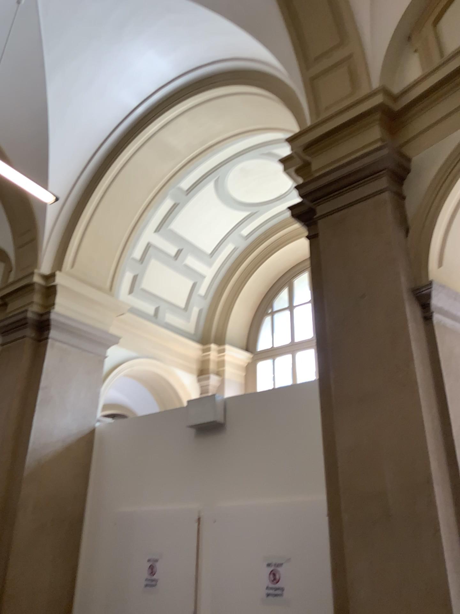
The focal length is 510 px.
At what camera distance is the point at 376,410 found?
9.82ft

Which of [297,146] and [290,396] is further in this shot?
[290,396]

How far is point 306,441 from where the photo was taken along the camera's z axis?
4422mm

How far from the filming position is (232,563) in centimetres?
442

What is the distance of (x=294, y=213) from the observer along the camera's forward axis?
412 cm

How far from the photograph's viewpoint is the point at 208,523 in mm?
4684

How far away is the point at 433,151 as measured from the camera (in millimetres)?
3502

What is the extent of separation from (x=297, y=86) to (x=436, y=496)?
3.41 metres

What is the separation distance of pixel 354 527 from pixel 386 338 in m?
1.11

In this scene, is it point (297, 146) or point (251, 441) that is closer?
point (297, 146)

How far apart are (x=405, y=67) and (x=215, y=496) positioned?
13.2ft

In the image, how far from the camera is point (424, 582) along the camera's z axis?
2.51 meters

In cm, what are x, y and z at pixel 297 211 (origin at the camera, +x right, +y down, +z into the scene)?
(53, -75, 407)

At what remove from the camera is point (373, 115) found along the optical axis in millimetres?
3814

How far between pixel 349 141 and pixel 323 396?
1.95 metres

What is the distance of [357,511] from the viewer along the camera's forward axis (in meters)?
2.85

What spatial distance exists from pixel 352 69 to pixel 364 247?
1.58 m

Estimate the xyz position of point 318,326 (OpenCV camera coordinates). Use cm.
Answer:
(62, 15, 357)

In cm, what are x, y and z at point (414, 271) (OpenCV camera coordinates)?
(120, -22, 333)

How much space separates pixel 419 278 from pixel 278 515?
2.35 metres
